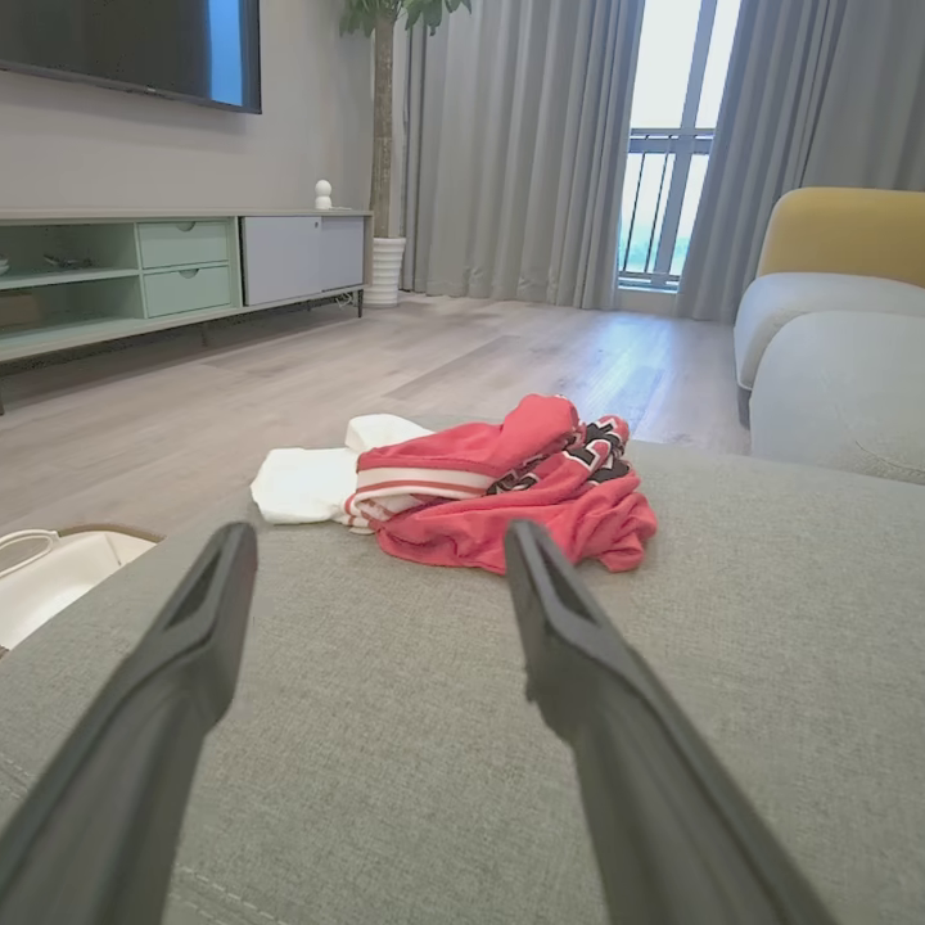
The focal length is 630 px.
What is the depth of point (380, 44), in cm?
301.5
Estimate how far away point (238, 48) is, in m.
2.405
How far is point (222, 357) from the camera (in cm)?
231.4
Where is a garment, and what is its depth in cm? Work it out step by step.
Position in the image: (533, 466)
Endpoints: (355, 489), (639, 481)
Size in the image = sqrt((639 - 355)^2 + (489 - 481)^2) = 284 px
Real size: about 15.9 cm
Distance from the camera = focal length * real size / size in the image = 630 * 15.9 / 284 = 35.3 cm
